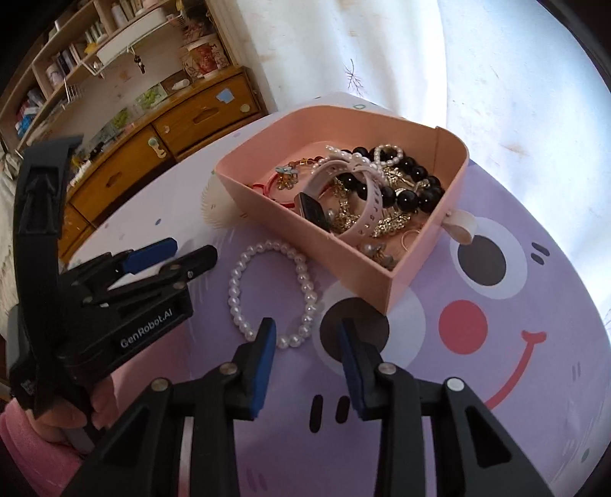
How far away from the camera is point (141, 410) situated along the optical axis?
4.7 centimetres

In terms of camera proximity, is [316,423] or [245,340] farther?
[245,340]

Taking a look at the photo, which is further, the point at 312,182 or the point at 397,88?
the point at 397,88

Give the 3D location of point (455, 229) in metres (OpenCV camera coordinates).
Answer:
(0.085, -0.019, 0.114)

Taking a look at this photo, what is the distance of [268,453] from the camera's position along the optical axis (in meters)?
0.100

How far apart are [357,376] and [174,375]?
0.139 metres

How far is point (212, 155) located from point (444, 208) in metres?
0.314

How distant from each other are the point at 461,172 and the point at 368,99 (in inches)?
10.57

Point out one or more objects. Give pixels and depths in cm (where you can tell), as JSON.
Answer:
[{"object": "pink box", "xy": [267, 190]}, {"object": "white pearl bracelet", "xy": [275, 290]}, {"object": "white watch", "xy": [359, 199], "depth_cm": 16.6}]

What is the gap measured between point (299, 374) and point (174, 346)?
0.331ft

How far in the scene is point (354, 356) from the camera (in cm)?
8.5

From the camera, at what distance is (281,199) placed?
0.196 m

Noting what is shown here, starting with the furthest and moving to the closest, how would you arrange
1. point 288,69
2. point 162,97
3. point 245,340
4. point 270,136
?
point 162,97, point 288,69, point 270,136, point 245,340

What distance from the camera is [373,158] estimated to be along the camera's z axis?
7.19 inches

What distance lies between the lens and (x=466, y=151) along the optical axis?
0.373ft

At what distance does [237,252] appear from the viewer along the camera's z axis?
18.2 centimetres

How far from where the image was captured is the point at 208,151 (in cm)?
31.2

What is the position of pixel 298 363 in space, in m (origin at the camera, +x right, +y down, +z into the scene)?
(-0.005, 0.058, 0.127)
